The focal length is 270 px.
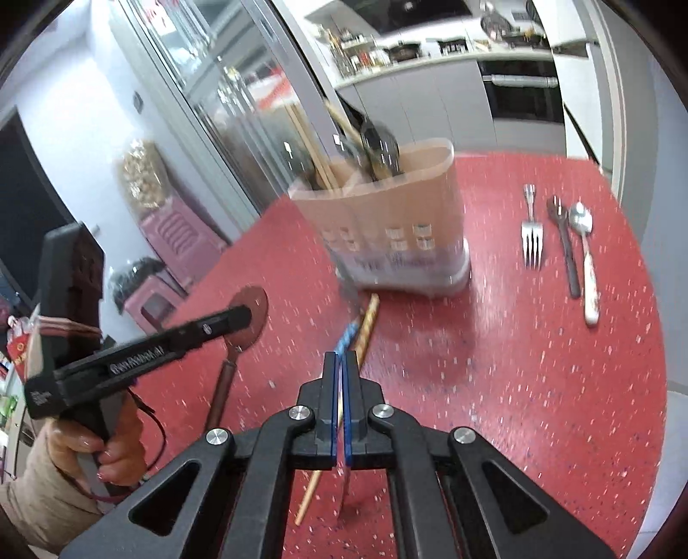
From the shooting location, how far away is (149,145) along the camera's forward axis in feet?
3.382

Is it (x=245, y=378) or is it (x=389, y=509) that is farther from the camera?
(x=245, y=378)

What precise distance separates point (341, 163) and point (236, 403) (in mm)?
288

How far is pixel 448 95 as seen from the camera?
1.329 meters

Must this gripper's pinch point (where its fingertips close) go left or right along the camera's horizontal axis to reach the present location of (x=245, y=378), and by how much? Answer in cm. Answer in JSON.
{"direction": "left", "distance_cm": 10.7}

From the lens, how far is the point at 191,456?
0.053 metres

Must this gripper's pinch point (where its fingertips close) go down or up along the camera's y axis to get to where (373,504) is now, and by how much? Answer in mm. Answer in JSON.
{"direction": "down", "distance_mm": 117}

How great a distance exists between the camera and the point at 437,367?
0.671 feet

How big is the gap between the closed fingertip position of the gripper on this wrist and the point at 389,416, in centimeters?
5.6

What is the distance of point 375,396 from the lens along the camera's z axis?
9.0cm

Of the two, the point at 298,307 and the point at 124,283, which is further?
the point at 124,283

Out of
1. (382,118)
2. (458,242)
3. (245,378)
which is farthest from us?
(382,118)

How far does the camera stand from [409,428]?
0.068 meters

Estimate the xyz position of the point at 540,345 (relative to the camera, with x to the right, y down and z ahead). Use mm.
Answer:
(170, 43, 169)

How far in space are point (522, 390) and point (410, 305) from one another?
0.139 m

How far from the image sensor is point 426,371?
0.676 feet

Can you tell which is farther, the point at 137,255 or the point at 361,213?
the point at 137,255

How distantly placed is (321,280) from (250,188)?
96.5cm

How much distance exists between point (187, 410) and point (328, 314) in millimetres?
231

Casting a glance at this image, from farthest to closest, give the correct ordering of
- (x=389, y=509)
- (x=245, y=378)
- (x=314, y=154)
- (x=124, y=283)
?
(x=124, y=283) > (x=245, y=378) > (x=314, y=154) > (x=389, y=509)

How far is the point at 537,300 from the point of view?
0.640ft

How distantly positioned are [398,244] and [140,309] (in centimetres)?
154.1

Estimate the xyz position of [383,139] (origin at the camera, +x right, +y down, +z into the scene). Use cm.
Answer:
(4.6, -15.3, 22.7)

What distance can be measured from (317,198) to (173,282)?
4.881 ft

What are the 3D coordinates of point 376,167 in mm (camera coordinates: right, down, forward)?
(38, -124, 237)

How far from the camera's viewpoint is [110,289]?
1130 millimetres

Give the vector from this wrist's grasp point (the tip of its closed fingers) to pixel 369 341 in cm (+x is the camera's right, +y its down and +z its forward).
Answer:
(3.0, 0.9, 12.3)
